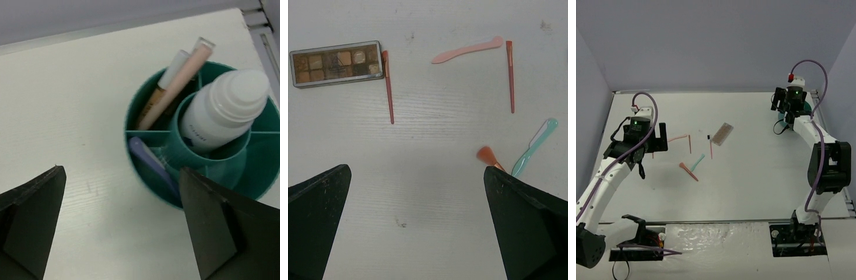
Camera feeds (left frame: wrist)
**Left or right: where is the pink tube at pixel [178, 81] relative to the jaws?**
Looks like right.

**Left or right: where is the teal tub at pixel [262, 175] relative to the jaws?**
Looks like right.

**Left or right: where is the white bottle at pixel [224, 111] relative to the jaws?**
Looks like right.

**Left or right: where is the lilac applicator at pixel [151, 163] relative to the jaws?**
Looks like right.

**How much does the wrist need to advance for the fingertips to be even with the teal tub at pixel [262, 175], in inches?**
Around 1.4 inches forward.

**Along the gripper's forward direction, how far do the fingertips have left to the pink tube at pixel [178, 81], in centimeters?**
Estimated 9.9 centimeters.

